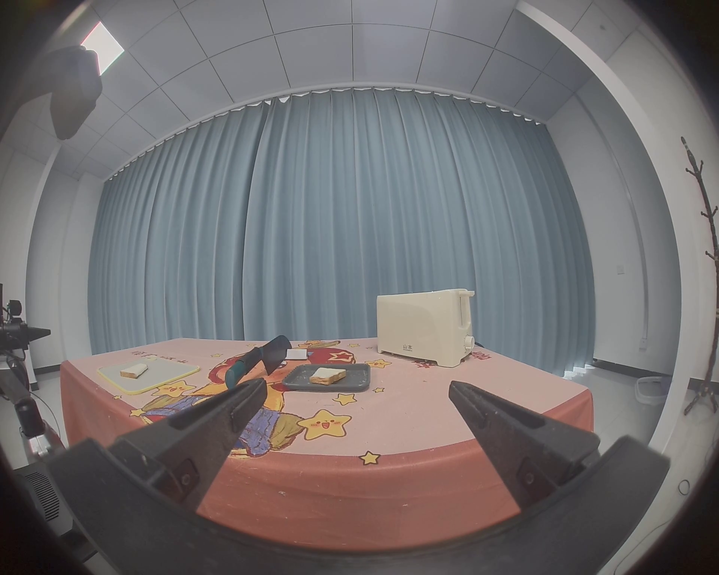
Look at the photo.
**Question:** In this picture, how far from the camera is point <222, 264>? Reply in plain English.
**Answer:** From the lens, point <222, 264> is about 1236mm away.

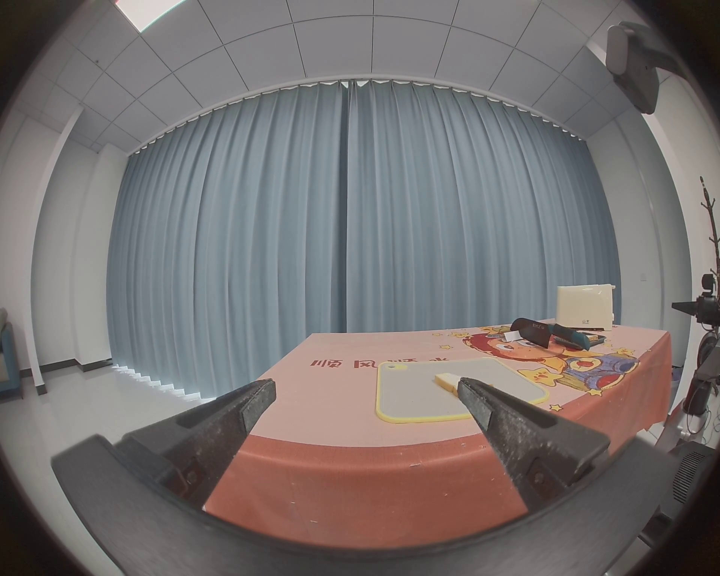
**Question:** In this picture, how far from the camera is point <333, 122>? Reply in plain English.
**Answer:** From the lens, point <333, 122> is about 1254mm away.

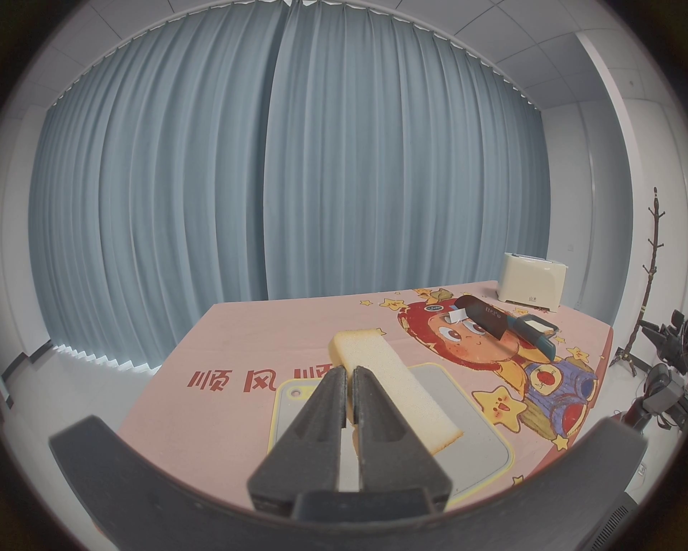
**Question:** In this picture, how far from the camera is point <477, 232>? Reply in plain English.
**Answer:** From the lens, point <477, 232> is about 1315mm away.

